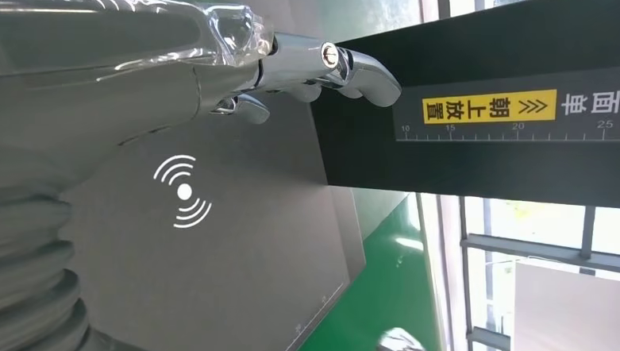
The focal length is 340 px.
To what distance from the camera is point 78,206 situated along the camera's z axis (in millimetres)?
197

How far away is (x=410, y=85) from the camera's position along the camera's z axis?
0.293 meters

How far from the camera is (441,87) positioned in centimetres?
27.8

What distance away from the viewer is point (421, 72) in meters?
0.284
